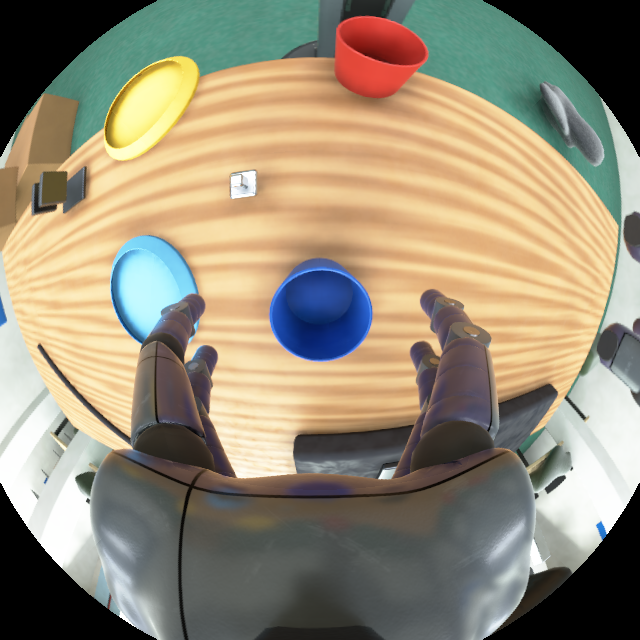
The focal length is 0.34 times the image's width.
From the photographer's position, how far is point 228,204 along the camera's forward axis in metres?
0.201

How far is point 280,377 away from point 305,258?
17.1cm

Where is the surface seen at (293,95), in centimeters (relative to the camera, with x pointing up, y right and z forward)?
(25.0, -3.0, 14.6)

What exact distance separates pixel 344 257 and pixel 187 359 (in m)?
0.271

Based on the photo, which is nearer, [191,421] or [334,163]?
[191,421]

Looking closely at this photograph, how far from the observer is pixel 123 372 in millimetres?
302

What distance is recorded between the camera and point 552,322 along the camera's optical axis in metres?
0.283

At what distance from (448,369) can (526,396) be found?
60.1 cm

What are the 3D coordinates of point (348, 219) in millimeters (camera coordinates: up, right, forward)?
(108, 31, 215)

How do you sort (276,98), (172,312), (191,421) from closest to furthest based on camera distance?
1. (191,421)
2. (172,312)
3. (276,98)

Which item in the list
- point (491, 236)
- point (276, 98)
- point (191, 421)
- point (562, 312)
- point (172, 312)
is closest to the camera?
point (191, 421)

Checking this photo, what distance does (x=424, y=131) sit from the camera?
6.46 inches

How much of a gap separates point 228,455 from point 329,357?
0.416 m

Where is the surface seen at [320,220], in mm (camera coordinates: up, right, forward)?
(106, 1, 215)

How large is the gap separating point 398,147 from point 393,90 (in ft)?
0.244

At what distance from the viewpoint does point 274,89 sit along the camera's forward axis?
140 millimetres

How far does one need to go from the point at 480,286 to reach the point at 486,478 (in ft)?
1.029

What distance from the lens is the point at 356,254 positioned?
231 millimetres

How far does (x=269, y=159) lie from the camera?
7.18 inches

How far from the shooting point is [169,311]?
10.6 cm

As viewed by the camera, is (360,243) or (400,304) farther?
(400,304)

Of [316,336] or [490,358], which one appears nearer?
[490,358]

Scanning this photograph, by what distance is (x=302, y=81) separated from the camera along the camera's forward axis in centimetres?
13.6
